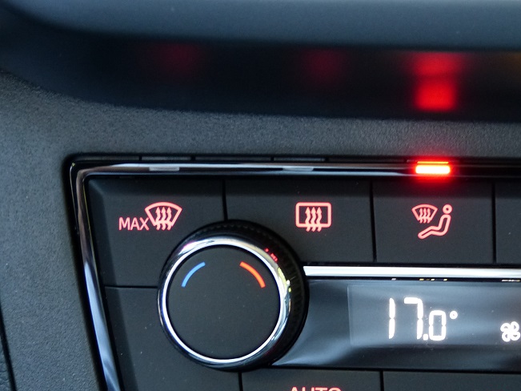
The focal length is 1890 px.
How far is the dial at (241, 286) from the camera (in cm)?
38.7
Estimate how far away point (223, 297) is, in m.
0.38
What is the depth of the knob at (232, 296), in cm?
38.7
